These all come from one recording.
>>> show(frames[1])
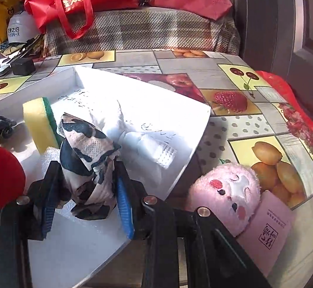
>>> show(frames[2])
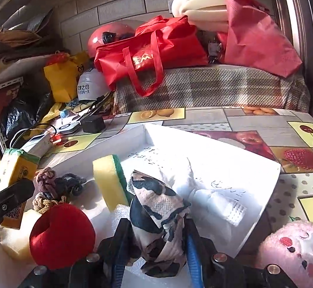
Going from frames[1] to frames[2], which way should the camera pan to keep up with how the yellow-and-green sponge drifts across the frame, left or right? right
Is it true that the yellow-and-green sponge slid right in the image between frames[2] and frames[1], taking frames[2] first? no
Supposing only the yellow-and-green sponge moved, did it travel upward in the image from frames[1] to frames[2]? no
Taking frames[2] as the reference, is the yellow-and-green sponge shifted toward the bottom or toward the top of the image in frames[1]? toward the top
